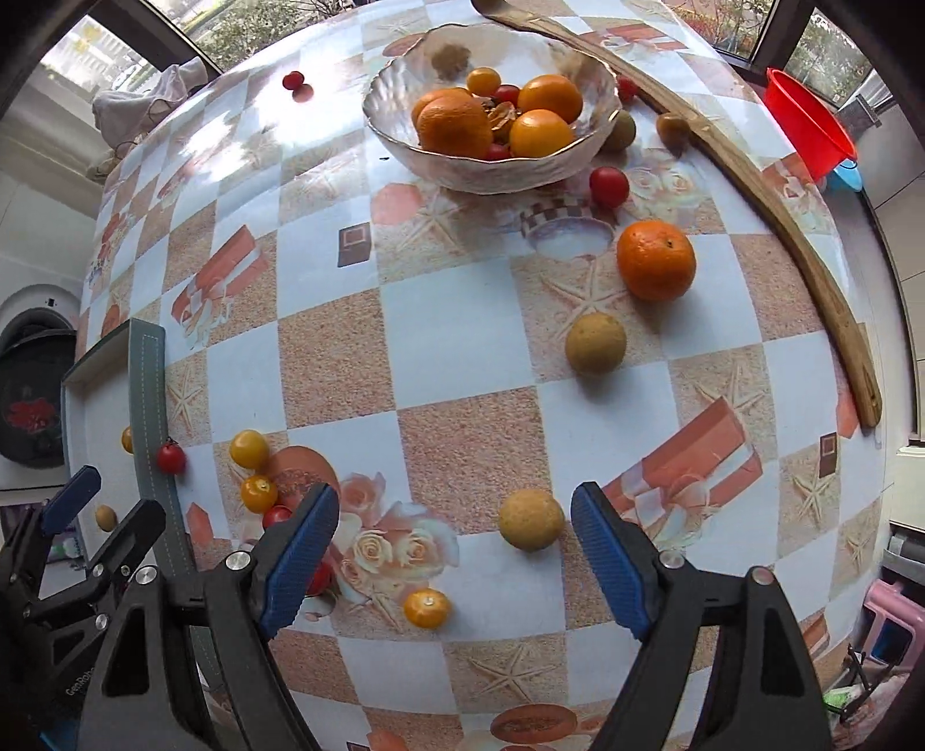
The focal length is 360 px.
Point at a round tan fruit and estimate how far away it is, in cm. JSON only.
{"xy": [531, 519], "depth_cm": 13.1}
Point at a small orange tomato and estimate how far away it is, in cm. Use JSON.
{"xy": [426, 608], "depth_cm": 14.3}
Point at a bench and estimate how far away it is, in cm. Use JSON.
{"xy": [463, 347], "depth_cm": 16.4}
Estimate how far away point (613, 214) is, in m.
0.154
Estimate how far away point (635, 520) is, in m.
0.144
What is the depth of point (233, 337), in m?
0.191
